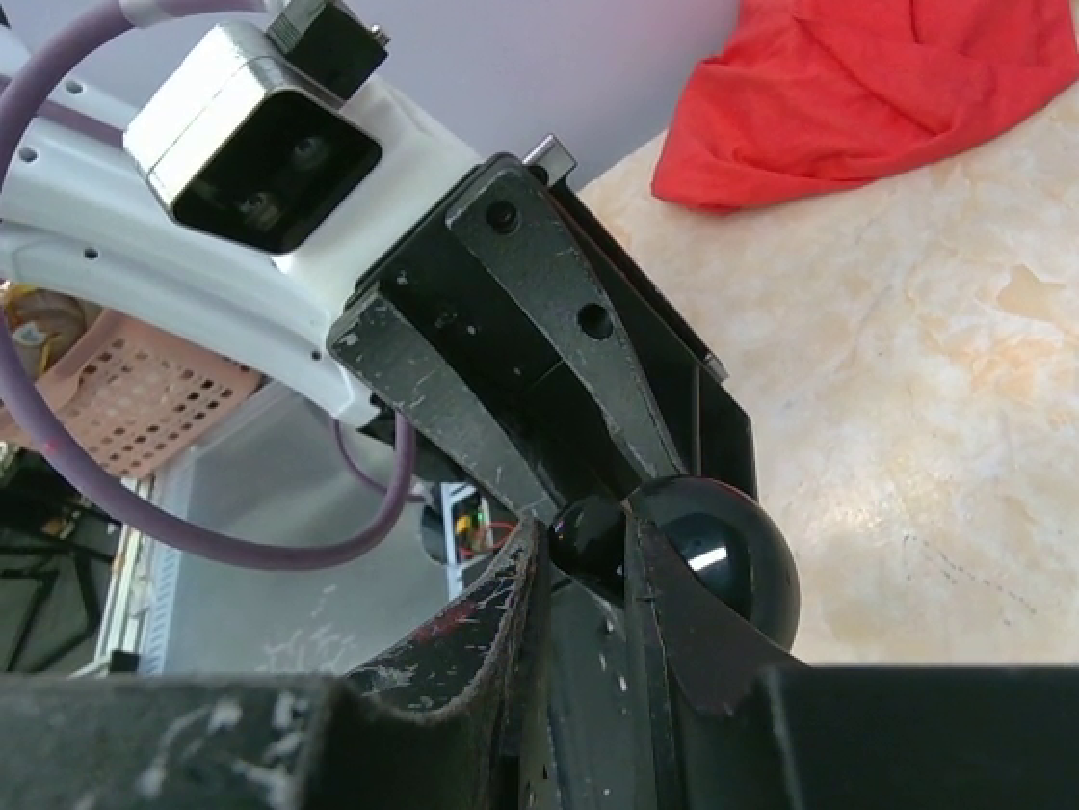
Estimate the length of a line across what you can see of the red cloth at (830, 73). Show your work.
Actual span ≈ 27.4 cm
Opposite edges: (682, 97), (1074, 35)
Apparent span = √((1074 - 682)² + (97 - 35)²) = 397 px
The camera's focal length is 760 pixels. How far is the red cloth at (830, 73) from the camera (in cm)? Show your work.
Distance from the camera = focal length × actual span / apparent span = 760 × 27.4 / 397 = 52.5 cm
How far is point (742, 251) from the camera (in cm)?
53.7
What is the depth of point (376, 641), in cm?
55.3
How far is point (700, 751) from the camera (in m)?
0.047
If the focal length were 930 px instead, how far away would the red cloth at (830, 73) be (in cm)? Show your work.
Distance from the camera = focal length × actual span / apparent span = 930 × 27.4 / 397 = 64.2 cm
